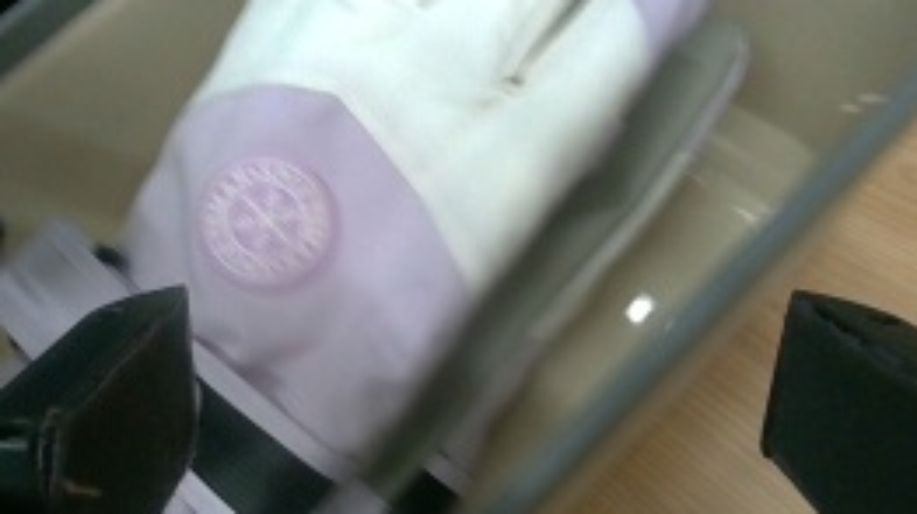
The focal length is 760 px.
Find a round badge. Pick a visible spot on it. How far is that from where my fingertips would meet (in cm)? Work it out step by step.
Where the fingertips would meet: at (464, 344), depth ≈ 11.2 cm
Round badge: at (264, 215), depth ≈ 16.9 cm
Forward = object depth - fingertip depth = 16.9 - 11.2 = 5.7 cm
Right of the fingertips ≈ -4.0 cm
Down from the fingertips ≈ -2.5 cm
Distance = sqrt(forward^2 + right^2 + down^2) = sqrt(5.7^2 + (-4.0)^2 + (-2.5)^2) = 7.4 cm
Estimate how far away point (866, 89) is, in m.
0.195
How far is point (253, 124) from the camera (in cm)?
17.3
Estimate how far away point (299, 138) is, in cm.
17.2
